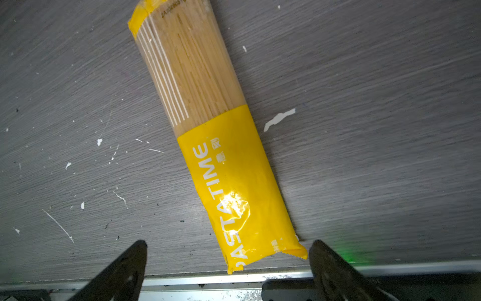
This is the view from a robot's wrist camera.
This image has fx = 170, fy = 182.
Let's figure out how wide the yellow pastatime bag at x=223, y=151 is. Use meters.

approximately 0.072 m

